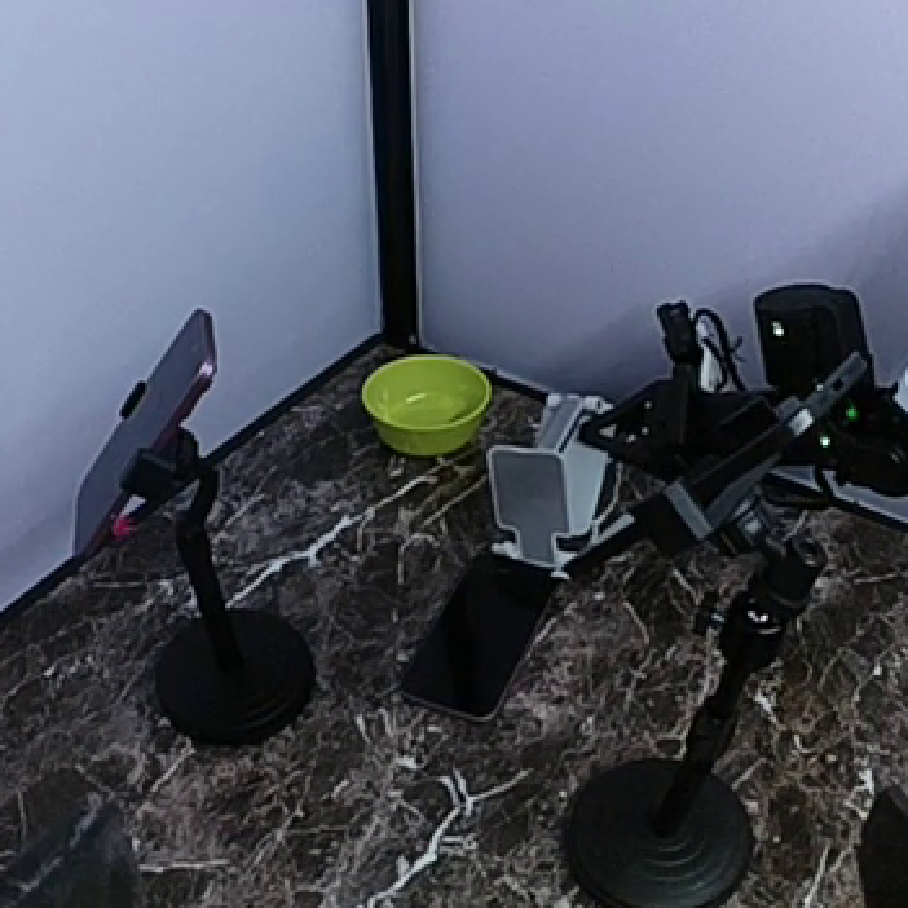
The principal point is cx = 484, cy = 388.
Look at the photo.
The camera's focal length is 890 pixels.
[request] Find x, y, z, in cm, such that the phone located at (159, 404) is at the fingertip point plus (x, y, z) along the camera axes x right, y down, z forward.
[reply] -17.5, -4.6, 35.6
